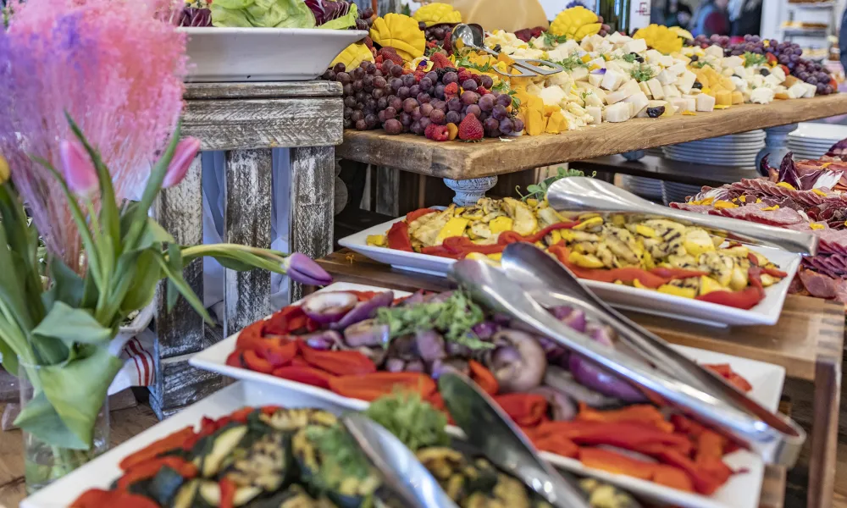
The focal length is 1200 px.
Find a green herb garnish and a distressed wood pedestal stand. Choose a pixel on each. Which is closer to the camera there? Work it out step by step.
Green herb garnish: at (438, 319), depth: about 91.1 cm
Distressed wood pedestal stand: at (244, 211), depth: about 134.1 cm
Depths: 91.1 < 134.1
Closer: green herb garnish
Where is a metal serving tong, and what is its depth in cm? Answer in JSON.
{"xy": [626, 365], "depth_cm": 85.3}
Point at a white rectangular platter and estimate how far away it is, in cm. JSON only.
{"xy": [612, 289], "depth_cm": 106.2}
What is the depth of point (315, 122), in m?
1.36
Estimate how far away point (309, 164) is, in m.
1.38
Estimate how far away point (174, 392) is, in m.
1.31
